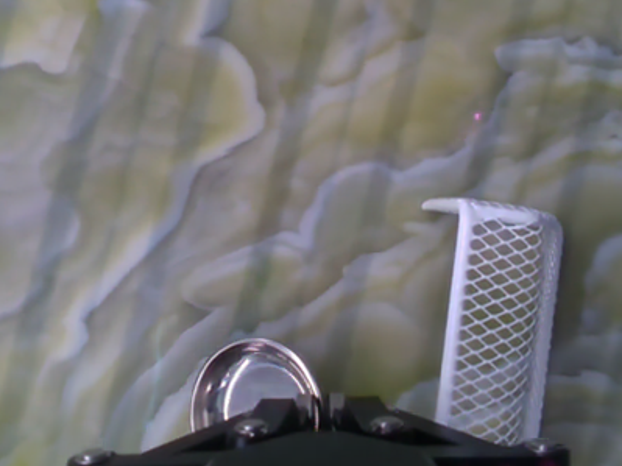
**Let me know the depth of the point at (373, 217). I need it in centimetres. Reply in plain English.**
The camera is separated from the point at (373, 217) by 29.0 centimetres.

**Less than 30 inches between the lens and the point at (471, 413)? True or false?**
true

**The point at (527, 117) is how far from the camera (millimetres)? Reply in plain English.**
From the lens, the point at (527, 117) is about 292 millimetres away.

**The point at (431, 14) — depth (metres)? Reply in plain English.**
The z-distance from the camera to the point at (431, 14) is 0.287 metres.

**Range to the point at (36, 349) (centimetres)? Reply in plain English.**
The range from the camera to the point at (36, 349) is 28.3 centimetres.

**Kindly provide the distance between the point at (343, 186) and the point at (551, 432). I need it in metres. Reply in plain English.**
Going straight from the point at (343, 186) to the point at (551, 432) covers 0.137 metres.

